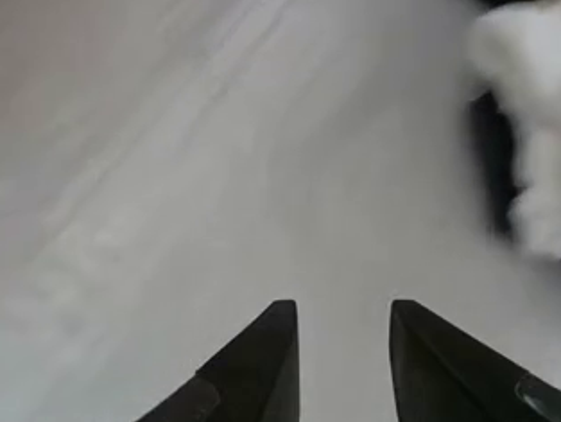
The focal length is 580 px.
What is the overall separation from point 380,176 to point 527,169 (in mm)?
104

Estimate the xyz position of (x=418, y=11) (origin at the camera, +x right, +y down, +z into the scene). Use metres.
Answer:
(0.124, -0.178, 0.523)

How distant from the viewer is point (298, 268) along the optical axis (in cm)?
32.9

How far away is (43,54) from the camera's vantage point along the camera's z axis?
13.01 inches

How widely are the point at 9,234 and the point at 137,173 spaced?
73 millimetres

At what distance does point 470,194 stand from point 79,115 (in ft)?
0.897

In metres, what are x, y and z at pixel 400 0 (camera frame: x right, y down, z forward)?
(0.107, -0.186, 0.520)

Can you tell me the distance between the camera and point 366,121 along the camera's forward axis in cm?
41.7

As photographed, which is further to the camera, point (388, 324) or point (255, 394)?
point (388, 324)

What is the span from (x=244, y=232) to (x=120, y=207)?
0.069 metres

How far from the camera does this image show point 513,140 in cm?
43.2

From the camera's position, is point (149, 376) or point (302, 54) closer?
point (149, 376)

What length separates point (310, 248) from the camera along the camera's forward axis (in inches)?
13.39

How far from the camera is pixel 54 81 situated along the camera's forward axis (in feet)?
1.064

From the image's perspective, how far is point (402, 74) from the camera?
1.522 ft

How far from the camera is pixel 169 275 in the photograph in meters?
0.294

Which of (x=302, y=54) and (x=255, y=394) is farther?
(x=302, y=54)

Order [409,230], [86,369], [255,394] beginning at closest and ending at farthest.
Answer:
[255,394], [86,369], [409,230]

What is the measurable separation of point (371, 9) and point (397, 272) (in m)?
0.247

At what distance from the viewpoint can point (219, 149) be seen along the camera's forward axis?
13.70 inches

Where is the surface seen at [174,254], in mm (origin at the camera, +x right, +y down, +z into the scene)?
(-55, 23, 302)

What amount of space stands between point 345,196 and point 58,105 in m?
0.177

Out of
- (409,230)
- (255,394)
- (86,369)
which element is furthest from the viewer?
(409,230)
